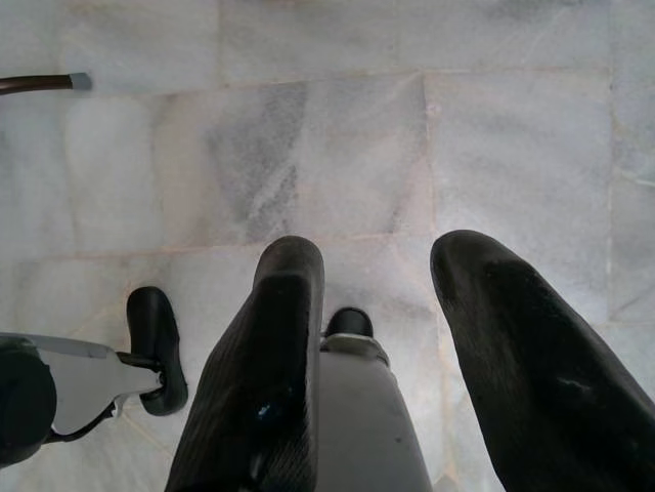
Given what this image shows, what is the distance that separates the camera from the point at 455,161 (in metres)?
0.612

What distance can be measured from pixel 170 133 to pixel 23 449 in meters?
0.468

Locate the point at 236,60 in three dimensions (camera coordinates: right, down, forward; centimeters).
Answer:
(-14.3, -27.7, 63.8)

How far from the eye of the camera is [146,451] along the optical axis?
635 millimetres

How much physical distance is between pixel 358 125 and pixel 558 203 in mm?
314

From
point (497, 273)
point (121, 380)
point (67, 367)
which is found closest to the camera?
point (497, 273)

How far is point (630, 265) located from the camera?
0.595m

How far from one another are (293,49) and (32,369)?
1.745 ft

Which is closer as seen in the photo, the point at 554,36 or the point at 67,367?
the point at 67,367

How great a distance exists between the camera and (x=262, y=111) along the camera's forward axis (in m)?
0.633

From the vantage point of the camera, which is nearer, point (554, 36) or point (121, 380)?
point (121, 380)

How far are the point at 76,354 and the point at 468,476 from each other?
1.773 feet

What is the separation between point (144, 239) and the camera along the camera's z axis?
0.639m

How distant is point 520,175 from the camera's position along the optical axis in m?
0.607

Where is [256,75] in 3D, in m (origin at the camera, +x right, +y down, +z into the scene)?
(-0.112, -0.254, 0.635)

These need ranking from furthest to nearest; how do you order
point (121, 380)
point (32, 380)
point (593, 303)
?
point (593, 303) > point (121, 380) > point (32, 380)

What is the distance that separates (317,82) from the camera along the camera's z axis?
628 mm

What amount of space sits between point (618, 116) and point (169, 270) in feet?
2.317

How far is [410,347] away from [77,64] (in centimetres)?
68.1

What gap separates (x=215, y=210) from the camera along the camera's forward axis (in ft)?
2.077

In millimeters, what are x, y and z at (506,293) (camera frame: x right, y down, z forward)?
(29, 9, 68)

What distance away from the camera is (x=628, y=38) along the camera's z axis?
0.605m

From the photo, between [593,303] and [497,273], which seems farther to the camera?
[593,303]
